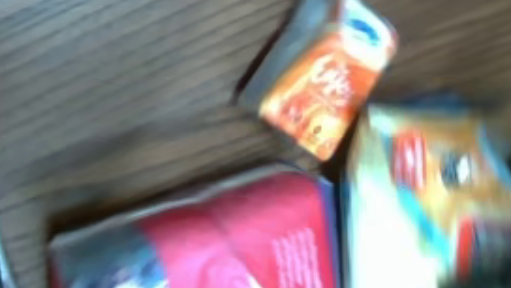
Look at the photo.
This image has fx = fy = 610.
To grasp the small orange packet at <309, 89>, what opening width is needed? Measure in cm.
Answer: About 5 cm.
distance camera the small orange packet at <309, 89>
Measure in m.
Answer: About 0.29 m.
